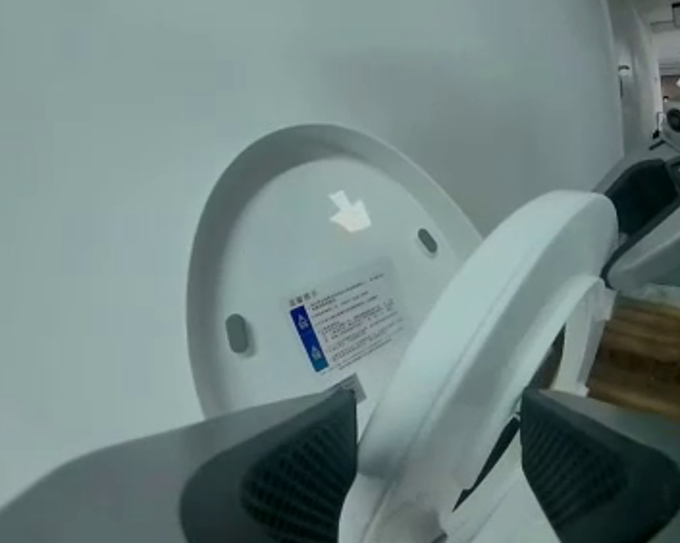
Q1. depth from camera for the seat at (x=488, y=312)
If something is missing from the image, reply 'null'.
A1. 7.6 cm

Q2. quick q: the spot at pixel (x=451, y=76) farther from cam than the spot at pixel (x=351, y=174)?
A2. yes

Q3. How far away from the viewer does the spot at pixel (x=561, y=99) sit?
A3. 68.9 cm

